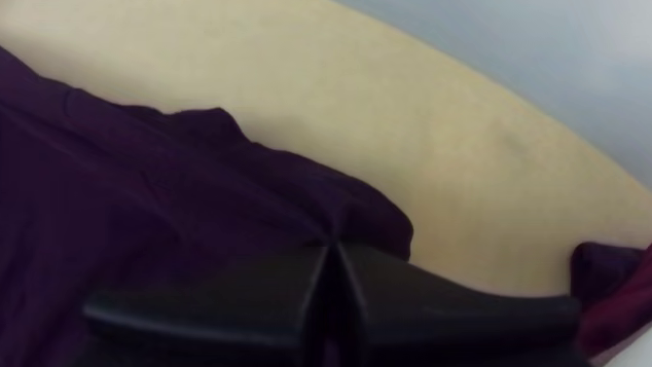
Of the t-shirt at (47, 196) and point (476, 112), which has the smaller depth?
The t-shirt at (47, 196).

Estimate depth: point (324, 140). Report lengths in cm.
Approx. 20.6 centimeters.

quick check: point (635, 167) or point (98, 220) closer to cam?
Point (98, 220).

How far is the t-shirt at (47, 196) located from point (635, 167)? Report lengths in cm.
Approx. 51.1 centimeters.

